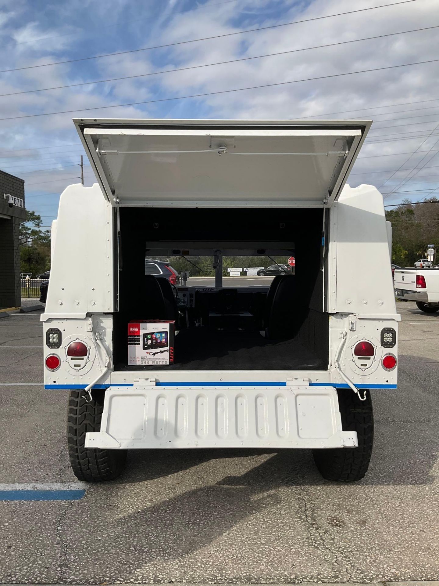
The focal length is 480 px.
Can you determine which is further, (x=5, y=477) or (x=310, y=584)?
(x=5, y=477)

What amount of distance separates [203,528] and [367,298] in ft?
6.11

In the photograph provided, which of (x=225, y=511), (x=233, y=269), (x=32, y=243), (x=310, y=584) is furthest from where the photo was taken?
(x=32, y=243)

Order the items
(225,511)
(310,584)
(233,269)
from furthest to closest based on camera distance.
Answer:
(233,269), (225,511), (310,584)

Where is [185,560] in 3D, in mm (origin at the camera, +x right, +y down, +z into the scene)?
(-191, 1502, 2709)

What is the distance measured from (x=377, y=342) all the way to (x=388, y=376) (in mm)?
245

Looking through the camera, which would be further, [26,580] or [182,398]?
[182,398]

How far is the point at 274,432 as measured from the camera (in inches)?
126

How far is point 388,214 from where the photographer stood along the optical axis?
5812cm

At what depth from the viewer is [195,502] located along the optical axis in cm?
338

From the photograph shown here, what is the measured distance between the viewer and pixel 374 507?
333cm

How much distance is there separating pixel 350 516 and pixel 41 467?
97.6 inches

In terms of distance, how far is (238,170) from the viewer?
10.7 feet

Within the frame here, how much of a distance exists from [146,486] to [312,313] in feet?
6.52

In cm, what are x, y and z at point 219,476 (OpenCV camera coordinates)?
(0, 146, 382)

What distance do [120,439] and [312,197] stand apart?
215cm

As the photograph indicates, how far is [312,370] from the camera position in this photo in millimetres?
3459

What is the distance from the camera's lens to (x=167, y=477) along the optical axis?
3801 millimetres

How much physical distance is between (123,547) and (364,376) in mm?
1884

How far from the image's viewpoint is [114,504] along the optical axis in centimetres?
335

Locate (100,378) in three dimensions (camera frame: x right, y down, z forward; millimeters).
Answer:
(-828, 595, 3354)

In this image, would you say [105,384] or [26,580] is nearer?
[26,580]

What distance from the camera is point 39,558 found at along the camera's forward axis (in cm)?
272
